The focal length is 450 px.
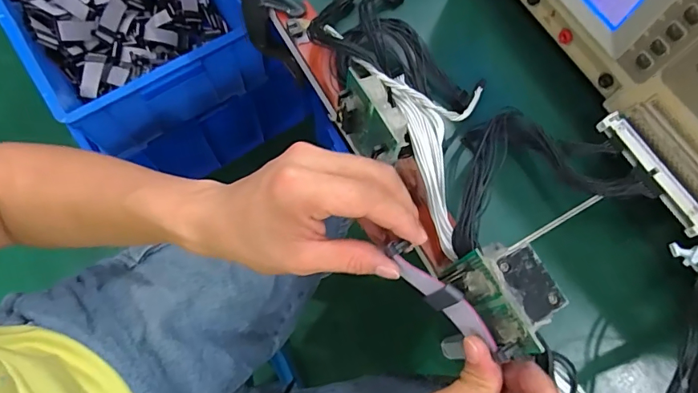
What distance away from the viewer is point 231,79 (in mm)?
812

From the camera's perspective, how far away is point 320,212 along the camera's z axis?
25.1 centimetres

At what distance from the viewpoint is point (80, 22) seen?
2.680ft

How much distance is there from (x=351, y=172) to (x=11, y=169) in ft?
0.912

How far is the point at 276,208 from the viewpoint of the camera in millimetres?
249

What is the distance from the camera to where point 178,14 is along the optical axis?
891mm

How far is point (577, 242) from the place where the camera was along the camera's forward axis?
0.344m

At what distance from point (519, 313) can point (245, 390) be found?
32.7cm

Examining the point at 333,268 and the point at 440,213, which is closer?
the point at 333,268

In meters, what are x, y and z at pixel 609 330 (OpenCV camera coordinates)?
(0.190, 0.098, 0.329)

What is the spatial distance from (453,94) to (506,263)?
6.53 inches

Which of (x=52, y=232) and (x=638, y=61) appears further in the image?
(x=52, y=232)

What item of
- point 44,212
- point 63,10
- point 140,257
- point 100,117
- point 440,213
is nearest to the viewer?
point 440,213

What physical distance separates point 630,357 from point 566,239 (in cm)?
9.2

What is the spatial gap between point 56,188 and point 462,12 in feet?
1.211

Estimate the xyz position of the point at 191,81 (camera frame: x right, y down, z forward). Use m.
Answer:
(-0.266, -0.195, 0.761)

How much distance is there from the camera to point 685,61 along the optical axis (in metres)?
0.289

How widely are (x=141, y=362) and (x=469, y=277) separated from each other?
308 millimetres

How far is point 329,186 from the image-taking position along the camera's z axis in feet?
0.808

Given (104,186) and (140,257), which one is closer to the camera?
(104,186)

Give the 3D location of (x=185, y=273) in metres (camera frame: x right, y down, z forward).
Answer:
(-0.166, 0.079, 0.457)

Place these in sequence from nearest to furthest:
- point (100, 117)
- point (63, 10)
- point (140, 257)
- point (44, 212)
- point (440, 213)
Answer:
point (440, 213) < point (44, 212) < point (140, 257) < point (100, 117) < point (63, 10)

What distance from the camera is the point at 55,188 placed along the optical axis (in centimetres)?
32.9
